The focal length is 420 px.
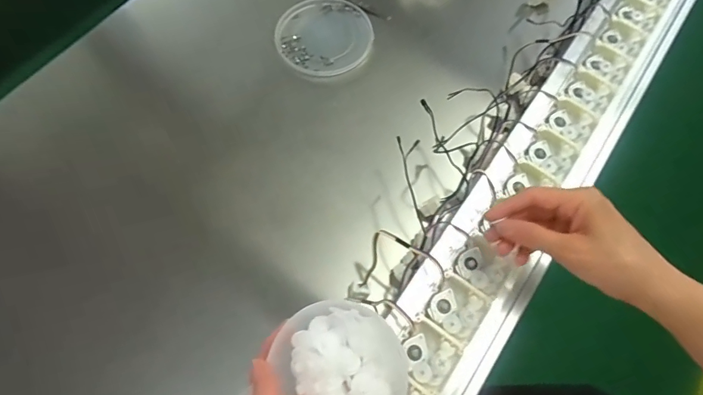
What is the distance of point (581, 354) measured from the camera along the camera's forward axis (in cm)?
53.8

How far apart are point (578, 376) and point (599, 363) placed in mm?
31

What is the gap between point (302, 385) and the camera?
30.8 cm

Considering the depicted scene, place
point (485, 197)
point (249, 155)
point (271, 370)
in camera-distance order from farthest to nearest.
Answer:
1. point (249, 155)
2. point (485, 197)
3. point (271, 370)

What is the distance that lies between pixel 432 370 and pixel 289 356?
5.28 inches

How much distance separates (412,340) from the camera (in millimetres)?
386

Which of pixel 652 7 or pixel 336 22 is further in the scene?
pixel 336 22

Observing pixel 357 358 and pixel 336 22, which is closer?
pixel 357 358

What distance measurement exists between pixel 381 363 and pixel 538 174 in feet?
0.898

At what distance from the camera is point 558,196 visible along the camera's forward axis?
13.26 inches

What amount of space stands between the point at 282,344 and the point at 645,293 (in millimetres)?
266

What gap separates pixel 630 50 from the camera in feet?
1.685

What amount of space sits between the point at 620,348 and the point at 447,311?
0.278 metres

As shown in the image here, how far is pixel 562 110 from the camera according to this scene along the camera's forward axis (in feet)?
1.581

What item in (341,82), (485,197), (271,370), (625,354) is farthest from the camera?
(341,82)

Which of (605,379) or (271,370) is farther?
(605,379)

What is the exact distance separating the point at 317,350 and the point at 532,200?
8.26 inches

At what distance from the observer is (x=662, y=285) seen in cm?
29.4

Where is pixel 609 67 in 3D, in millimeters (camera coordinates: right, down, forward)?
(312, -158, 498)

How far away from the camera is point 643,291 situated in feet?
0.991

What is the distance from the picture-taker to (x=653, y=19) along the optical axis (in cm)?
52.8

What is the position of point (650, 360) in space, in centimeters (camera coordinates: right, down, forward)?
(35.4, 19.3, 48.9)

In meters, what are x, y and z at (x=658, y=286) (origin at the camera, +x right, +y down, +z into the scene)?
(0.220, 0.064, 0.295)
